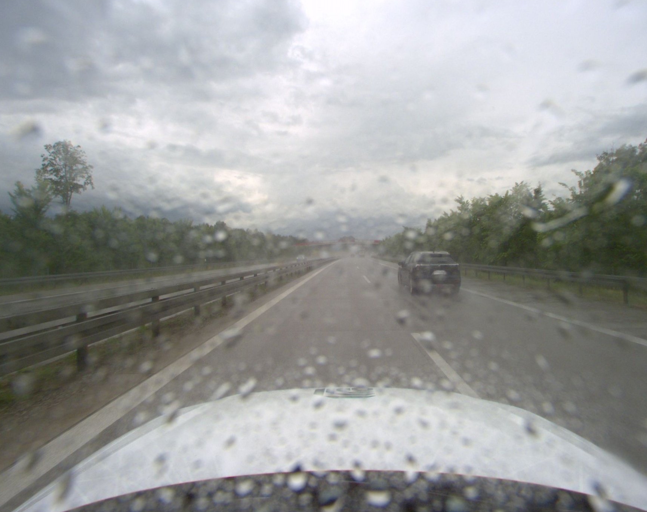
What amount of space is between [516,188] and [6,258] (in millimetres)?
31453

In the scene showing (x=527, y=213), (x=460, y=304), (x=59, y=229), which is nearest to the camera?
(x=460, y=304)

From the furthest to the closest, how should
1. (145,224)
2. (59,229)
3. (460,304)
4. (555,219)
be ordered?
(145,224) → (59,229) → (555,219) → (460,304)

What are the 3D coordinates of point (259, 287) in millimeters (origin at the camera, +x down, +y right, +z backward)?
(1481, -3046, -17767)

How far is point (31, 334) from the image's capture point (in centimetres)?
478

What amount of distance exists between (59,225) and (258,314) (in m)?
23.3

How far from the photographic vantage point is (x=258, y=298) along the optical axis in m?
12.6

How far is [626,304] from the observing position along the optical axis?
9635mm

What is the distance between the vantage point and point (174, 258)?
1586 inches

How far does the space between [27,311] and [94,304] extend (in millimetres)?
1083

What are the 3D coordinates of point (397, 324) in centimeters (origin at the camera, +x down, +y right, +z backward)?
(142, 156, -756)

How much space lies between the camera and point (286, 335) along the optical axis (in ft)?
22.0

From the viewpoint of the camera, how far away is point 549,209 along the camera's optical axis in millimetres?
21351

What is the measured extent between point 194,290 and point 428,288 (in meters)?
6.63

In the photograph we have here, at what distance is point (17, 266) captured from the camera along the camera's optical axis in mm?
22909

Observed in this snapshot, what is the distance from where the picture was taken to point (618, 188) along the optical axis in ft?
47.9

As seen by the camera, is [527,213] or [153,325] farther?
[527,213]

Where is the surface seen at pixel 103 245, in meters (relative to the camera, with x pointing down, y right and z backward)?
(-0.86, -17.78, -30.20)

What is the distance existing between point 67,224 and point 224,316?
22.7 m

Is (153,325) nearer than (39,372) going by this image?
No

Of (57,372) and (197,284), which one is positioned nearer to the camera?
(57,372)

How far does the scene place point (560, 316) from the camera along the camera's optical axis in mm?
8194

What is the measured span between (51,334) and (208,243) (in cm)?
4973
